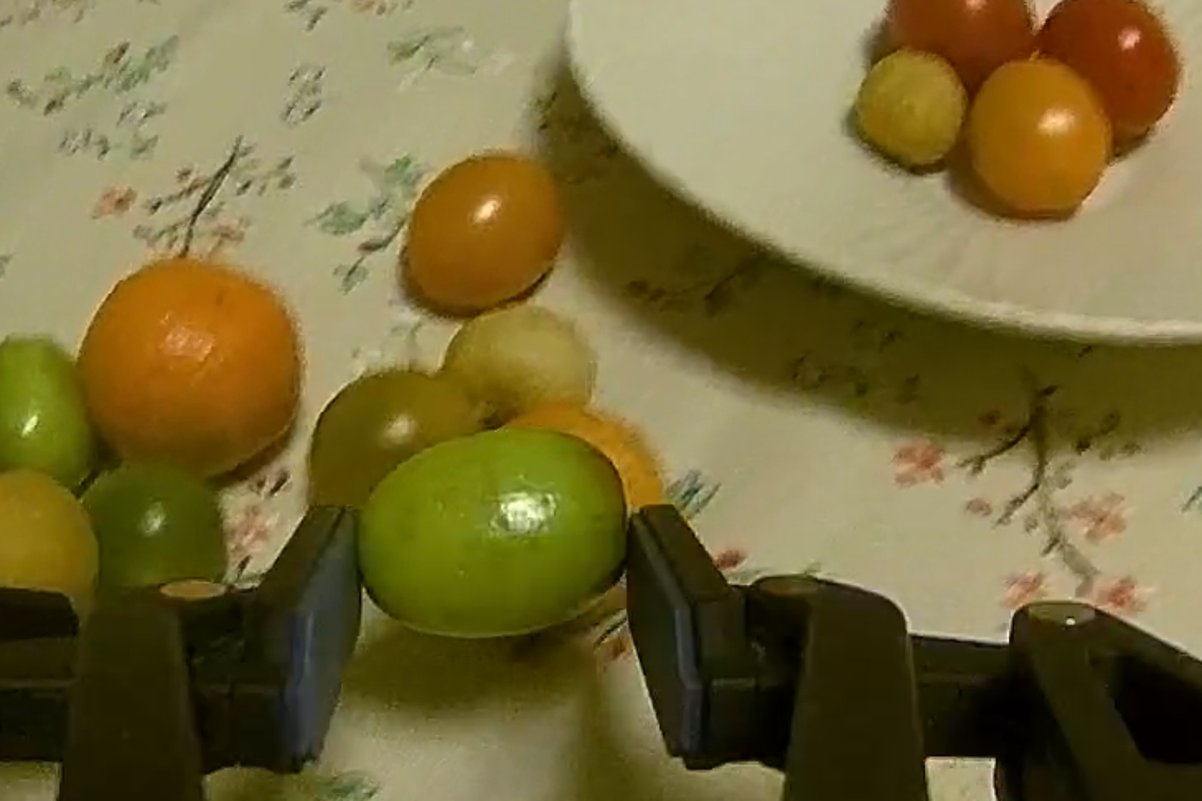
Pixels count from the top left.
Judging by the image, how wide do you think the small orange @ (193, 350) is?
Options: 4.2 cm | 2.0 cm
4.2 cm
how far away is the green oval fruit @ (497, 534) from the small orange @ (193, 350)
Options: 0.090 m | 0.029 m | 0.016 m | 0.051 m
0.090 m
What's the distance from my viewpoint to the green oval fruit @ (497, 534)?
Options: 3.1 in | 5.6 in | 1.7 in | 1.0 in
5.6 in
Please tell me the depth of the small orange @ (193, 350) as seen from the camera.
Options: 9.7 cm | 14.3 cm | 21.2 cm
21.2 cm
